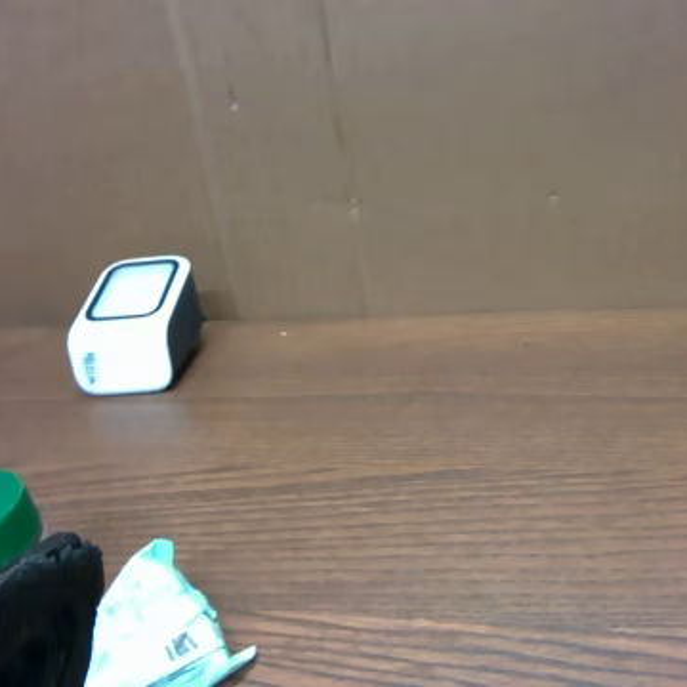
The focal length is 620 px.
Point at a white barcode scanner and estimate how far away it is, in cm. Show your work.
Location: (132, 334)
Opposite edges: (72, 329), (201, 321)
Apparent size = √((201 - 72)² + (329 - 321)²) = 129 px
True size ≈ 11.3 cm
Distance from the camera = focal length · true size / apparent size = 620 · 11.3 / 129 = 54.3 cm
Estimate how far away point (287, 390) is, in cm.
53.2
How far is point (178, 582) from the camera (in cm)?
29.7
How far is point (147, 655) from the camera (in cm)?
27.0
